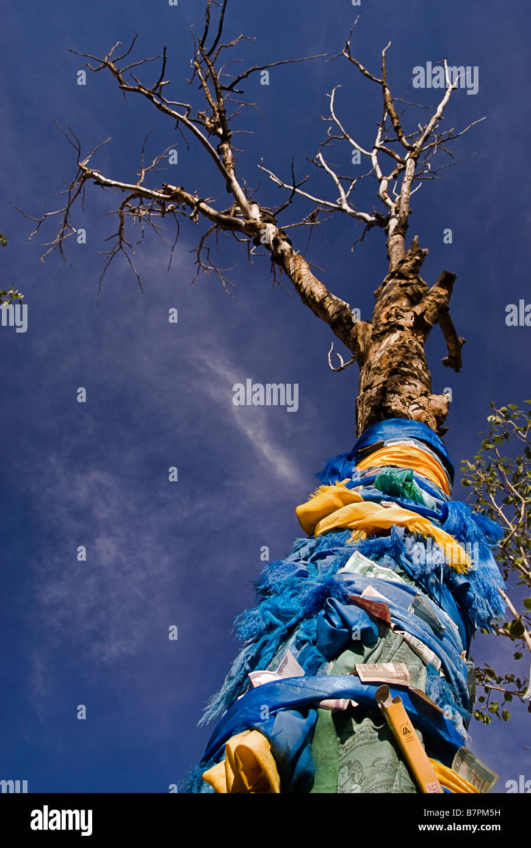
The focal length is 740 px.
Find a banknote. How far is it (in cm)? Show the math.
Position in the image: (280, 672)
Edges: (250, 681), (298, 665)
Size in the image = √((298 - 250)² + (681 - 665)²) = 51 px
Physical size ≈ 10.9 cm
Distance = focal length × physical size / size in the image = 740 × 10.9 / 51 = 158.2 cm
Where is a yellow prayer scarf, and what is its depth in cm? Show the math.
Position in the image: (371, 519)
Edges: (303, 504), (469, 558)
Size in the image = √((469 - 303)² + (558 - 504)²) = 175 px
Physical size ≈ 49.9 cm
Distance = focal length × physical size / size in the image = 740 × 49.9 / 175 = 211.0 cm
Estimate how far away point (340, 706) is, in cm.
143.9
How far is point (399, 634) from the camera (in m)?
1.641
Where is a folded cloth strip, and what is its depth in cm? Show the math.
Position in the image: (302, 720)
Edges: (215, 728), (439, 712)
Size in the image = √((439 - 215)² + (728 - 712)²) = 225 px
Physical size ≈ 44.1 cm
Distance = focal length × physical size / size in the image = 740 × 44.1 / 225 = 145.0 cm
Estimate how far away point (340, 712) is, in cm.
144.7
